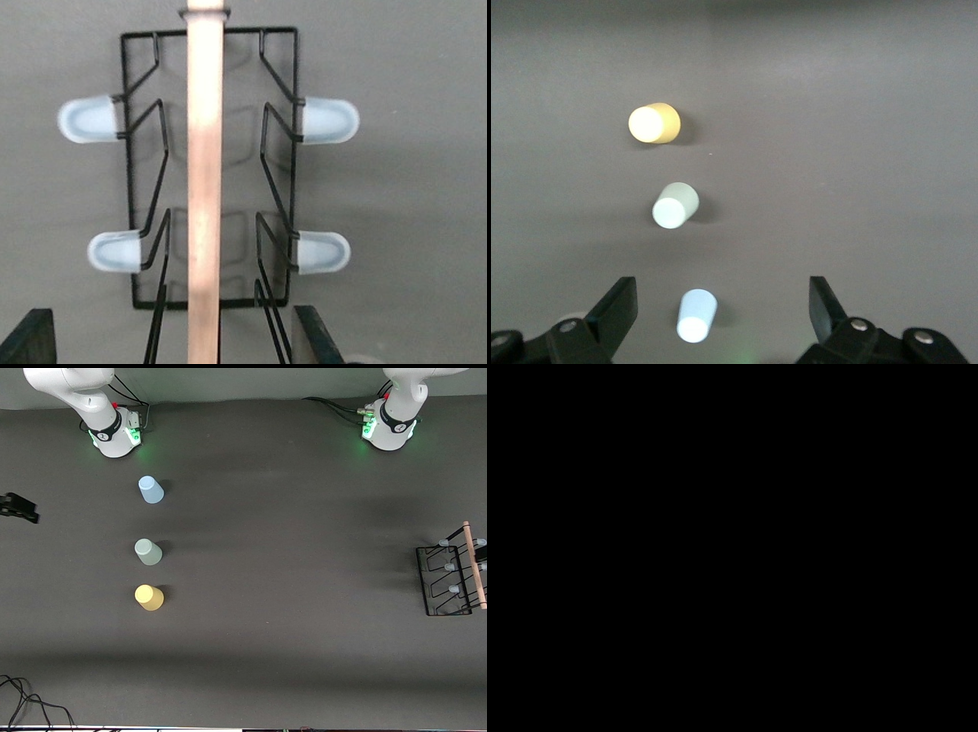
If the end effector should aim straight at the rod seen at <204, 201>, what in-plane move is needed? right by 1.1 cm, then up by 4.9 cm
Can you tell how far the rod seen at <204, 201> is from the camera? 17.7 cm
